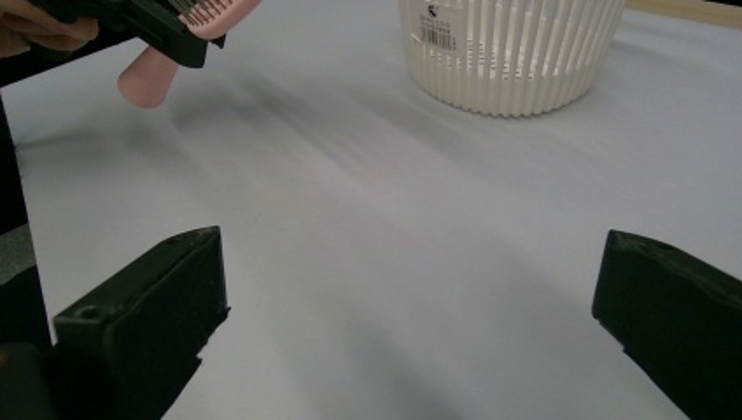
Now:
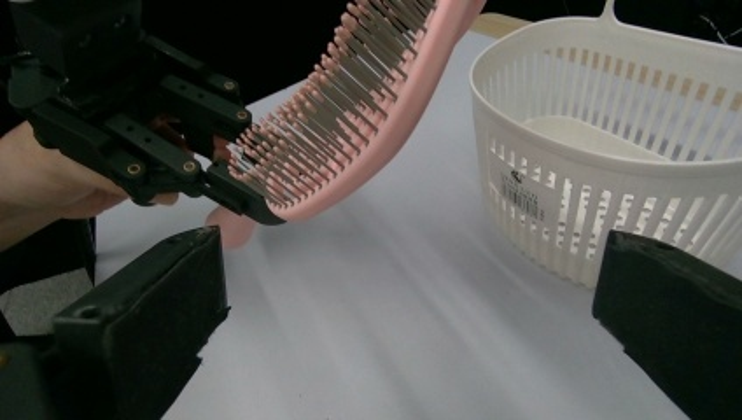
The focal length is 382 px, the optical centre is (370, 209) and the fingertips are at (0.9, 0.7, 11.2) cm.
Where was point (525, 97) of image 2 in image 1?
out of view
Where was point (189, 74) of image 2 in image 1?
out of view
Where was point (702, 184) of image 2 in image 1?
out of view
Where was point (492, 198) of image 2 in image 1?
[415, 52]
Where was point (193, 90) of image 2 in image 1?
out of view
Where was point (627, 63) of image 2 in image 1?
out of view
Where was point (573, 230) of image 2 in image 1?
[478, 48]
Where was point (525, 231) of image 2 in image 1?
[442, 70]
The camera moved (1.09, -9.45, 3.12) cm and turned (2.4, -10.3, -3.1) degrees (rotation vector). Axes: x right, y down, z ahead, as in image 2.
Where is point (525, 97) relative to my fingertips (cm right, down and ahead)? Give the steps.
Same point in image 1: out of view, so can't triangulate
Depth by eye ≈ 28.0 cm
Right of the camera ≈ 11.5 cm
Down from the camera ≈ -8.3 cm
From the fingertips = (right, down, depth) − fingertips = (11.5, -8.3, 28.0) − (0.9, 0.7, 11.2) = (10.6, -9.0, 16.8) cm
Between the fingers? no
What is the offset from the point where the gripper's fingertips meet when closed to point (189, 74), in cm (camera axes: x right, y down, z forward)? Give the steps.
Same point in image 1: out of view, so can't triangulate
Depth by eye ≈ 19.9 cm
Right of the camera = (x − centre x) × depth / focal length = (189 − 370) × 19.9 / 382 = -9.4 cm
Down from the camera = (y − centre y) × depth / focal length = (74 − 209) × 19.9 / 382 = -7.0 cm
From the fingertips = (right, down, depth) − fingertips = (-9.4, -7.0, 19.9) − (0.9, 0.7, 11.2) = (-10.3, -7.7, 8.7) cm
Between the fingers? no
